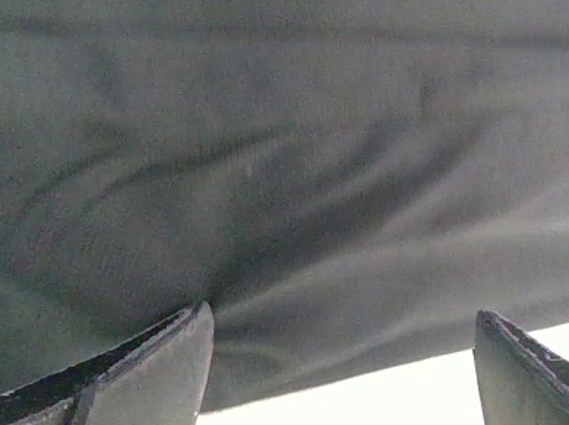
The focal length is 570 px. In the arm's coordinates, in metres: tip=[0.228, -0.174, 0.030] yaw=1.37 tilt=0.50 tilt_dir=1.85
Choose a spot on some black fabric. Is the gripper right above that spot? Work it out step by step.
Black fabric: at (354, 124)
Where the gripper would land: (309, 270)
Error right in the picture ≈ 0.015 m
Error up in the picture ≈ 0.044 m
Picture right, in the arm's axes = (cos(yaw), sin(yaw)) = (cos(1.37), sin(1.37)) = (0.199, 0.980)
Picture up, in the arm's axes = (-sin(yaw), cos(yaw)) = (-0.980, 0.199)
Move = error right × picture right + error up × picture up = 0.015 × (0.199, 0.980) + 0.044 × (-0.980, 0.199) = (-0.040, 0.023) m
Target = tip + move = (0.228, -0.174) + (-0.040, 0.023) = (0.188, -0.151) m
Length of the move = √((-0.040)² + 0.023²) = 0.046 m
Lined up (within 0.02 m)? 0.046 ≥ 0.02, so no
